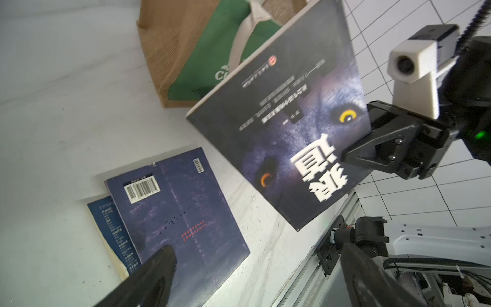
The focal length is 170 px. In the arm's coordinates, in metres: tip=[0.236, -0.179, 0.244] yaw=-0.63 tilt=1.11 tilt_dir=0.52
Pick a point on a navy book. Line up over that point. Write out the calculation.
Navy book: pixel (167, 196)
Going straight down, the gripper lands at: (154, 252)
Gap right in the picture ≈ -0.003 m
Gap up in the picture ≈ 0.071 m
Picture right, in the arm's axes = (cos(yaw), sin(yaw)) = (cos(-0.63), sin(-0.63)) = (0.808, -0.589)
Picture up, in the arm's axes = (-sin(yaw), cos(yaw)) = (0.589, 0.808)
Move = gap right · picture right + gap up · picture up = -0.003 · (0.808, -0.589) + 0.071 · (0.589, 0.808) = (0.039, 0.059) m
New position = tip + move = (0.236, -0.179) + (0.039, 0.059) = (0.275, -0.120) m
Length of the move = √(0.039² + 0.059²) = 0.071 m
Already lined up (within 0.02 m)? 0.071 ≥ 0.02, so no
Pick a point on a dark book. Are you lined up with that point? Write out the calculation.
Dark book: pixel (282, 117)
Going straight down, the gripper lands at: (154, 252)
Gap right in the picture ≈ 0.029 m
Gap up in the picture ≈ 0.099 m
Picture right, in the arm's axes = (cos(yaw), sin(yaw)) = (cos(-0.63), sin(-0.63)) = (0.808, -0.589)
Picture up, in the arm's axes = (-sin(yaw), cos(yaw)) = (0.589, 0.808)
Move = gap right · picture right + gap up · picture up = 0.029 · (0.808, -0.589) + 0.099 · (0.589, 0.808) = (0.082, 0.063) m
New position = tip + move = (0.236, -0.179) + (0.082, 0.063) = (0.318, -0.116) m
Length of the move = √(0.082² + 0.063²) = 0.103 m
Lined up (within 0.02 m)? 0.103 ≥ 0.02, so no
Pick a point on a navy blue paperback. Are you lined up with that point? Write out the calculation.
Navy blue paperback: pixel (103, 209)
Going straight down, the gripper lands at: (154, 252)
Gap right in the picture ≈ -0.074 m
Gap up in the picture ≈ 0.047 m
Picture right, in the arm's axes = (cos(yaw), sin(yaw)) = (cos(-0.63), sin(-0.63)) = (0.808, -0.589)
Picture up, in the arm's axes = (-sin(yaw), cos(yaw)) = (0.589, 0.808)
Move = gap right · picture right + gap up · picture up = -0.074 · (0.808, -0.589) + 0.047 · (0.589, 0.808) = (-0.032, 0.082) m
New position = tip + move = (0.236, -0.179) + (-0.032, 0.082) = (0.204, -0.097) m
Length of the move = √((-0.032)² + 0.082²) = 0.088 m
Lined up (within 0.02 m)? 0.088 ≥ 0.02, so no
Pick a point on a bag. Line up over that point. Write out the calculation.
Bag: pixel (195, 35)
Going straight down, the gripper lands at: (154, 252)
Gap right in the picture ≈ -0.044 m (as if seen from straight overhead; perspective puts the point's pixel right of the landing spot)
Gap up in the picture ≈ 0.227 m
Picture right, in the arm's axes = (cos(yaw), sin(yaw)) = (cos(-0.63), sin(-0.63)) = (0.808, -0.589)
Picture up, in the arm's axes = (-sin(yaw), cos(yaw)) = (0.589, 0.808)
Move = gap right · picture right + gap up · picture up = -0.044 · (0.808, -0.589) + 0.227 · (0.589, 0.808) = (0.098, 0.209) m
New position = tip + move = (0.236, -0.179) + (0.098, 0.209) = (0.334, 0.030) m
Length of the move = √(0.098² + 0.209²) = 0.231 m
Already lined up (within 0.02 m)? 0.231 ≥ 0.02, so no
